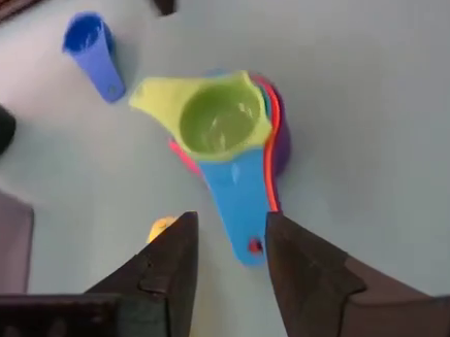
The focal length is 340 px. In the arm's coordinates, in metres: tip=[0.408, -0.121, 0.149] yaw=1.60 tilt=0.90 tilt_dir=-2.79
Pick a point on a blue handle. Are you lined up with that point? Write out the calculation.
Blue handle: at (232, 202)
Going straight down, the gripper lands at: (297, 288)
Offset right in the picture ≈ -0.025 m
Offset up in the picture ≈ 0.044 m
Picture right, in the arm's axes = (cos(yaw), sin(yaw)) = (cos(1.60), sin(1.60)) = (-0.029, 1.000)
Picture up, in the arm's axes = (-sin(yaw), cos(yaw)) = (-1.000, -0.029)
Move = offset right × picture right + offset up × picture up = -0.025 × (-0.029, 1.000) + 0.044 × (-1.000, -0.029) = (-0.043, -0.026) m
New position = tip + move = (0.408, -0.121) + (-0.043, -0.026) = (0.365, -0.147) m
Length of the move = √((-0.043)² + (-0.026)²) = 0.050 m
Lined up (within 0.02 m)? 0.050 ≥ 0.02, so no
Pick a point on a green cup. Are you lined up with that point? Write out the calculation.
Green cup: at (223, 124)
Going straight down, the gripper lands at: (297, 288)
Offset right in the picture ≈ -0.034 m
Offset up in the picture ≈ 0.115 m
Picture right, in the arm's axes = (cos(yaw), sin(yaw)) = (cos(1.60), sin(1.60)) = (-0.029, 1.000)
Picture up, in the arm's axes = (-sin(yaw), cos(yaw)) = (-1.000, -0.029)
Move = offset right × picture right + offset up × picture up = -0.034 × (-0.029, 1.000) + 0.115 × (-1.000, -0.029) = (-0.114, -0.037) m
New position = tip + move = (0.408, -0.121) + (-0.114, -0.037) = (0.294, -0.158) m
Length of the move = √((-0.114)² + (-0.037)²) = 0.120 m
Lined up (within 0.02 m)? 0.120 ≥ 0.02, so no
